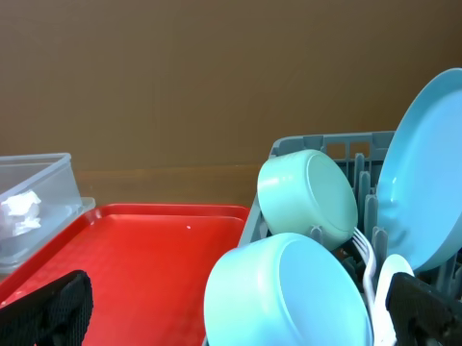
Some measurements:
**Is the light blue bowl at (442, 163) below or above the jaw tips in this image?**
Above.

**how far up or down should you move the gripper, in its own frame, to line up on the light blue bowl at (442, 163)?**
4.2 centimeters down.

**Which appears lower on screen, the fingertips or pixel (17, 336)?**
Pixel (17, 336).

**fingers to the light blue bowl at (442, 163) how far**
27.5 centimeters.

